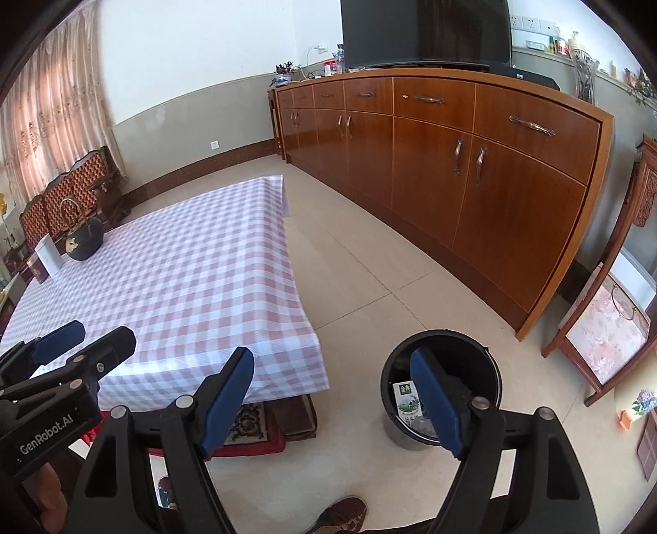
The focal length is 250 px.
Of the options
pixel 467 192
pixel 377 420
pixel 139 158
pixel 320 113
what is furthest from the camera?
pixel 139 158

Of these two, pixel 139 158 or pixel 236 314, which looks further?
pixel 139 158

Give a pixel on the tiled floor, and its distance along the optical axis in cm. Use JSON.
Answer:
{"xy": [370, 263], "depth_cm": 103.0}

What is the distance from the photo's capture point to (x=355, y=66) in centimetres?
115.4

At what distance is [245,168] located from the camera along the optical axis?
90.31 inches

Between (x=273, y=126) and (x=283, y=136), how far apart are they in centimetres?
46.6

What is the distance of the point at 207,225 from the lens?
1.476ft

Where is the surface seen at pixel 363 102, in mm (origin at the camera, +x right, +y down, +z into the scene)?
(147, -829, 934)

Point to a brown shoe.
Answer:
(343, 512)

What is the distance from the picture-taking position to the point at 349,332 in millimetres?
792

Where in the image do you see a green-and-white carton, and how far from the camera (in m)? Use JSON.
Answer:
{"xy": [405, 397], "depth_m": 0.501}

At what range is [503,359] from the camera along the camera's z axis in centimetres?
64.5

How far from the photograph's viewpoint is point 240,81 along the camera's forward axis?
185.4 centimetres

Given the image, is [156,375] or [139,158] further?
[139,158]

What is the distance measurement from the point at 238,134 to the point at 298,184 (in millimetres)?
1264

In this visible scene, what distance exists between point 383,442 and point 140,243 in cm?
75.4

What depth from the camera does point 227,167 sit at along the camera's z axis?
2.419 m

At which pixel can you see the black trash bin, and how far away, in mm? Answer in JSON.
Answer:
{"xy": [491, 362], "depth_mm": 410}

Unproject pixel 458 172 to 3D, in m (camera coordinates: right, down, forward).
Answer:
(0.419, -0.365, 0.700)

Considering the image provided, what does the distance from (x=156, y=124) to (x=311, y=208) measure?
204.6cm

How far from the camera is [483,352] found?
43.0 cm
